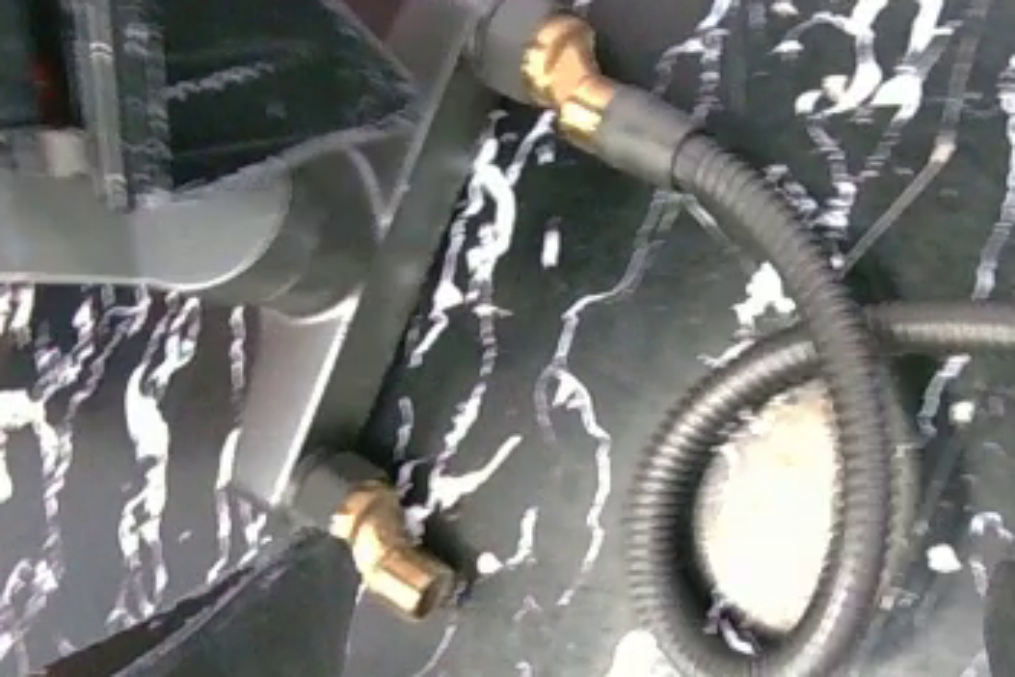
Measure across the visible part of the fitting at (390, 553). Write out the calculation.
Real span ≈ 4.1 cm
Opposite edges: (348, 497), (433, 611)
Apparent span = √((433 − 348)² + (611 − 497)²) = 142 px
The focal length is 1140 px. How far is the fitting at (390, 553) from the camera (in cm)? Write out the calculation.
Depth = focal length × real span ÷ apparent span = 1140 × 4.1 ÷ 142 = 32.9 cm
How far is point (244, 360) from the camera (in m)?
0.39
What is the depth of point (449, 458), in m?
0.35
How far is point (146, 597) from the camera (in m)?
0.41
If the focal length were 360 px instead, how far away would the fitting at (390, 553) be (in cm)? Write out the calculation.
Depth = focal length × real span ÷ apparent span = 360 × 4.1 ÷ 142 = 10.4 cm
